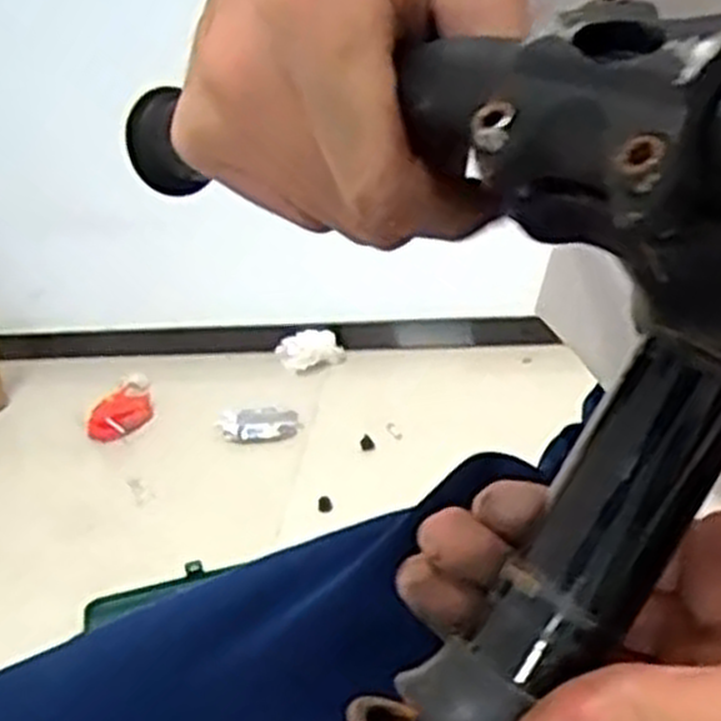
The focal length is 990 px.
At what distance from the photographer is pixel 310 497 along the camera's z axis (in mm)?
1236

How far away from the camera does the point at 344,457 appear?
132.1cm

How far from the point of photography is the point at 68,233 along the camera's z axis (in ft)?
5.123

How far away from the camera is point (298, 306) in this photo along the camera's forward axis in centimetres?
163.2

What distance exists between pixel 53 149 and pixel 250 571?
132.9 centimetres

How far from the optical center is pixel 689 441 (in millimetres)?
199

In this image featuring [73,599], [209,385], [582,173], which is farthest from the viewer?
[209,385]

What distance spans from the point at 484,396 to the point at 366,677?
113.2 cm

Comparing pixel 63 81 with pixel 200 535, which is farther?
pixel 63 81

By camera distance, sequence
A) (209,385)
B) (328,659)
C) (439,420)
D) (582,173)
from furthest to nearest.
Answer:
(209,385) → (439,420) → (328,659) → (582,173)

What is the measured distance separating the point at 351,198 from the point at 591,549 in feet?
0.291

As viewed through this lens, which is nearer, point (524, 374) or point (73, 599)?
point (73, 599)

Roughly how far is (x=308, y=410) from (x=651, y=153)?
129.7cm

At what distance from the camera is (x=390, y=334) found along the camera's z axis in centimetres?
162.1

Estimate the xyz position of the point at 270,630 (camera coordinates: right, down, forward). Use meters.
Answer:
(-0.027, 0.083, 0.299)

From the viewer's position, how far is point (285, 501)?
1.230 meters

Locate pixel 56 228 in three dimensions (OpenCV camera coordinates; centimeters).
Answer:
(-47.3, -20.2, 156.9)

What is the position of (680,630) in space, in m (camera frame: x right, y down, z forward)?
(0.072, 0.061, 0.220)

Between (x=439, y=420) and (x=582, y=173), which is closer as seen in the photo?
(x=582, y=173)

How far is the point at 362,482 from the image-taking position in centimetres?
127.5

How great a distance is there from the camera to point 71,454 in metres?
1.404

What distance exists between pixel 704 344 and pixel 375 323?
1452 millimetres
